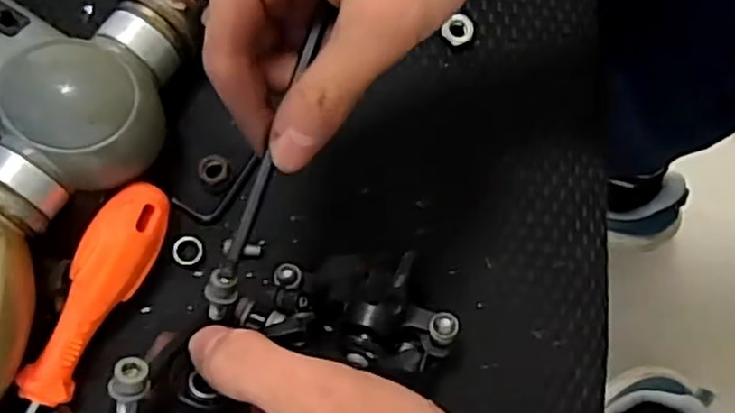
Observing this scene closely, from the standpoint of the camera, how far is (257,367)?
0.655 ft

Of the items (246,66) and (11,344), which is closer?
(246,66)

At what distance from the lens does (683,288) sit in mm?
835

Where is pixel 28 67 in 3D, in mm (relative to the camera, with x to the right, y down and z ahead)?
(-154, -63, 322)

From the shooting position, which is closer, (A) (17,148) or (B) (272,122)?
(B) (272,122)

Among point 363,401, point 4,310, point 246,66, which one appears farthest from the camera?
point 4,310

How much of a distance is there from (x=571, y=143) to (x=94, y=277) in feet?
0.796

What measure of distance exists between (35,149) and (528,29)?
251 mm

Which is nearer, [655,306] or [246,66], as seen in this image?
[246,66]

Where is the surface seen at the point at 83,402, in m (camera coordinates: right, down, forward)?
(-0.131, 0.090, 0.326)

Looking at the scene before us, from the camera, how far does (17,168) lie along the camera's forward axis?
0.307 m

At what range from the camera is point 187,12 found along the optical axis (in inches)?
13.68

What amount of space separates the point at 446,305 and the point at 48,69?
21.1cm

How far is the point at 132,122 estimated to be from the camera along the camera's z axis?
317 millimetres

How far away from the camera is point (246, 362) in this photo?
0.202 meters

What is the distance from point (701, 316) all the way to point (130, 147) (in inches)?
28.69

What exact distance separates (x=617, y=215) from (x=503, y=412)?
450mm

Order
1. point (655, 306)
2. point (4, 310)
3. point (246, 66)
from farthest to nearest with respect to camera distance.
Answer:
point (655, 306)
point (4, 310)
point (246, 66)

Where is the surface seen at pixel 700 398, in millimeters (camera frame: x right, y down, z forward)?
(309, 178, 659)

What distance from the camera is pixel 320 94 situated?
0.226 metres

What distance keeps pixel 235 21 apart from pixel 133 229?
0.134m

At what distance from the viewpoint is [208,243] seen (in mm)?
347

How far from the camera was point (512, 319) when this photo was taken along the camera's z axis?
336 mm
